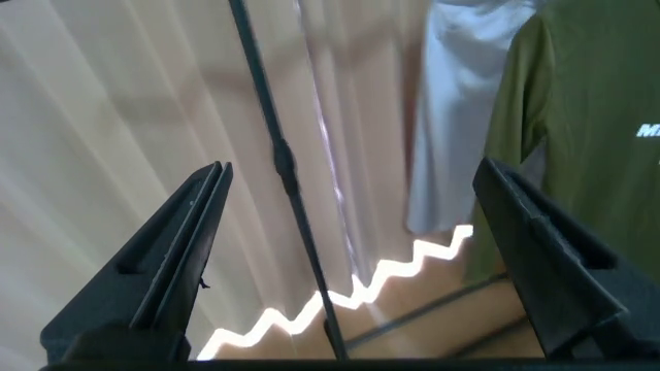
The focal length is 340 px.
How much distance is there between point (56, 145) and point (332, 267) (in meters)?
0.799

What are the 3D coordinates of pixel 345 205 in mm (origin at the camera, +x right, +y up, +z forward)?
(54, -59, 965)

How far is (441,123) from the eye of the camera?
0.775 m

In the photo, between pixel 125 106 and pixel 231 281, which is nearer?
pixel 125 106

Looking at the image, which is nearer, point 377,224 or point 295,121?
point 295,121

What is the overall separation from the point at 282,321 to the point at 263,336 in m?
0.082

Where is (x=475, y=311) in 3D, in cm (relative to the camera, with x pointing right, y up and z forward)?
(50.7, -43.4, 113.7)

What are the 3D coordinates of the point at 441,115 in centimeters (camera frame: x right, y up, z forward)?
(26.1, 15.8, 76.3)

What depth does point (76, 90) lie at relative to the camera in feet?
1.965

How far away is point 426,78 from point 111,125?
65.1cm

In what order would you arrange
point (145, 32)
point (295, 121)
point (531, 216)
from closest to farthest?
1. point (531, 216)
2. point (145, 32)
3. point (295, 121)

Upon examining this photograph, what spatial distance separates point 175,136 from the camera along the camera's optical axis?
0.716 metres

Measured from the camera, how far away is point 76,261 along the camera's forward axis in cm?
79.7

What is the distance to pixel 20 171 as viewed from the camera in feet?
2.097

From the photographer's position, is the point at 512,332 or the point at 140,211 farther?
the point at 512,332

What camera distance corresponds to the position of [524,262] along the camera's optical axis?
10.7cm

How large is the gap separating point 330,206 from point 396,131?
0.899 feet

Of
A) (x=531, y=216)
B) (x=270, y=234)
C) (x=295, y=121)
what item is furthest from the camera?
(x=270, y=234)

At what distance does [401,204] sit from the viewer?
41.01 inches

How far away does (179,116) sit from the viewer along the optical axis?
69.5cm

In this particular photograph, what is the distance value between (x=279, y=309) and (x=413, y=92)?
0.878 metres

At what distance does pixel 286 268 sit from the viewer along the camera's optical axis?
108.3 cm

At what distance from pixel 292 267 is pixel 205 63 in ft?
2.224
